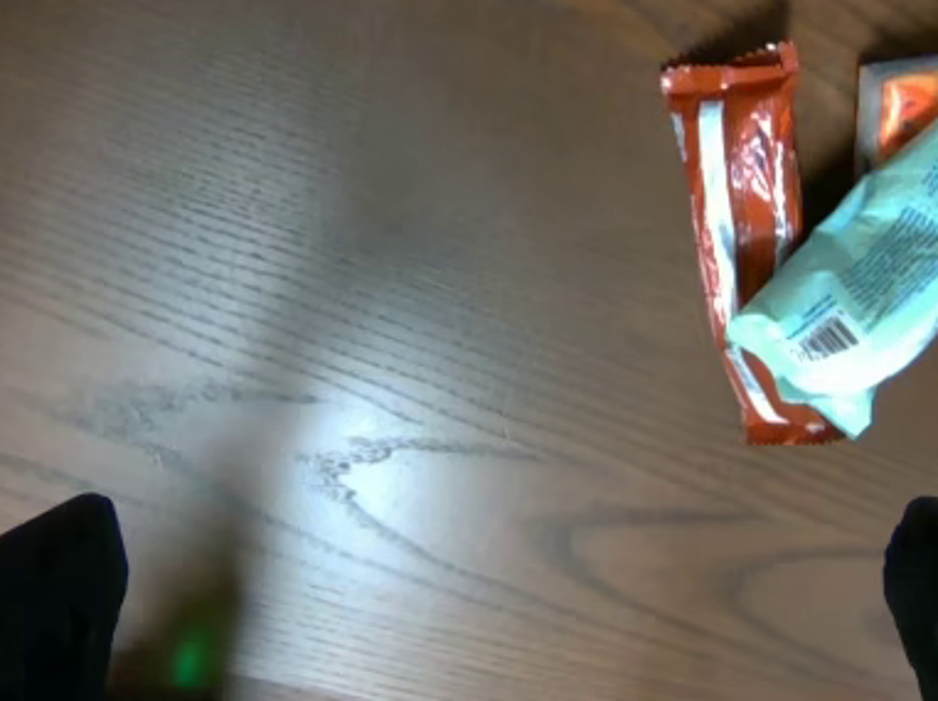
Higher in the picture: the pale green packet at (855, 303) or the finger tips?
The pale green packet at (855, 303)
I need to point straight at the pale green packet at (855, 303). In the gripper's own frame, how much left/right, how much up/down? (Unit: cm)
Right by 12.8 cm / down by 7.0 cm
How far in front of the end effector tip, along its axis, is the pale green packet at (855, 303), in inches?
7.2 in
